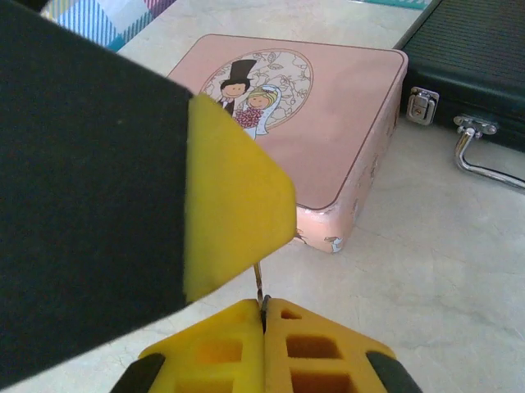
The alignment correction needed for the tin at <328, 115> in the gripper frame is 0.056 m right and 0.016 m up.
Ignoring sideways offset, the tin at <328, 115> is ahead of the fingertips along the gripper's axis by 0.205 m.
